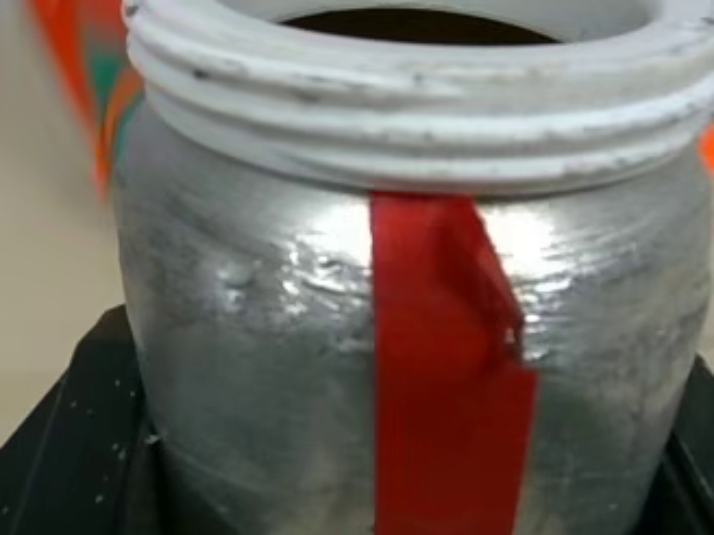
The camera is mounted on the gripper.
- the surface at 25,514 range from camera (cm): 6
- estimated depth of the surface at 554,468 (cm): 6
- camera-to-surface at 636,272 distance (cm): 6
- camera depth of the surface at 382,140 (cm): 5
